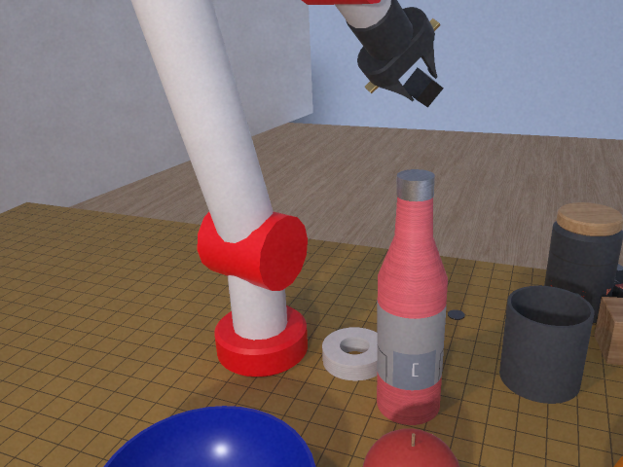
The z-distance from the camera to the jar at (585, 251) is 0.62 m.
From where the picture was taken, the spot at pixel (616, 180) is about 3.61 m away.
The z-distance from the camera to the cube at (422, 88) is 0.81 m.
The spot at pixel (184, 178) is more remote from the camera than the spot at pixel (536, 210) by 0.81 m.
The distance between the lens and the bottle at (411, 308) is 0.47 m.
